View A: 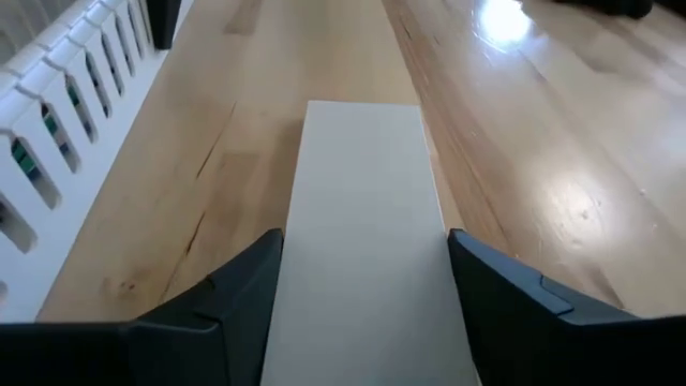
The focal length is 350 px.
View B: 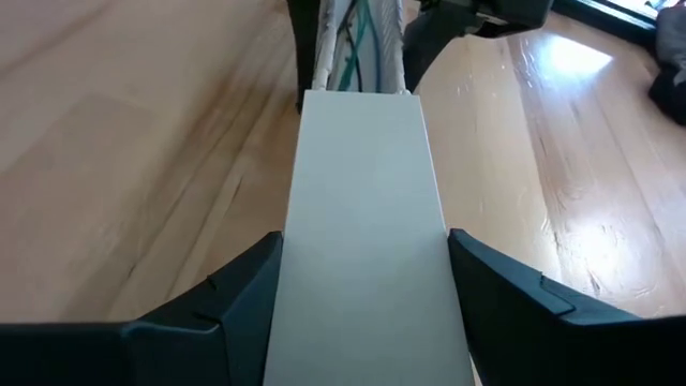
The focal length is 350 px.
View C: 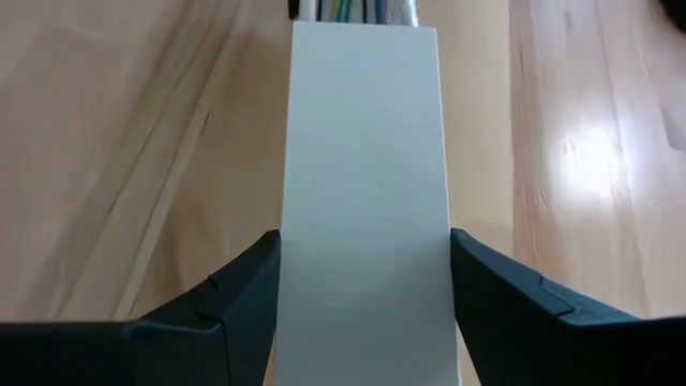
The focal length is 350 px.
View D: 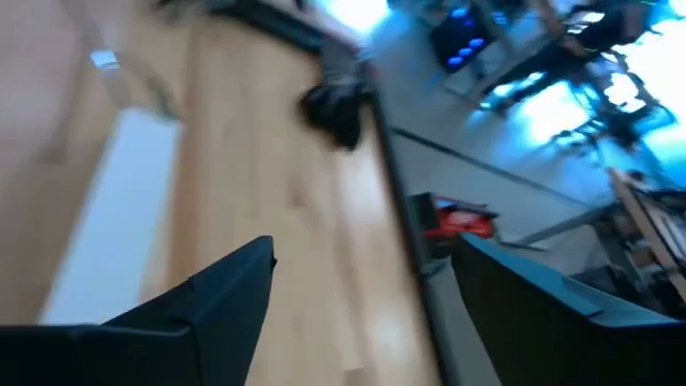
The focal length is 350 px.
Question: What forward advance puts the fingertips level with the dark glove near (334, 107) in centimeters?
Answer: Approx. 41.8 cm

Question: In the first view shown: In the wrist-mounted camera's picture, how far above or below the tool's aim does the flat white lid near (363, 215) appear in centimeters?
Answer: 1.3 cm up

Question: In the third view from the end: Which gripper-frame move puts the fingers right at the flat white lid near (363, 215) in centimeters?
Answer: 0.4 cm to the left; 1.4 cm up; 0.2 cm back

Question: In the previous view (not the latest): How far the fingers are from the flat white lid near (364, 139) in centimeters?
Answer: Approx. 3.5 cm

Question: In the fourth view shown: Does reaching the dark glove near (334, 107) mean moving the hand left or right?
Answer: Left

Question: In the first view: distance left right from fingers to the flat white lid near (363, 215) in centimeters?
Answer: 0.4 cm to the left

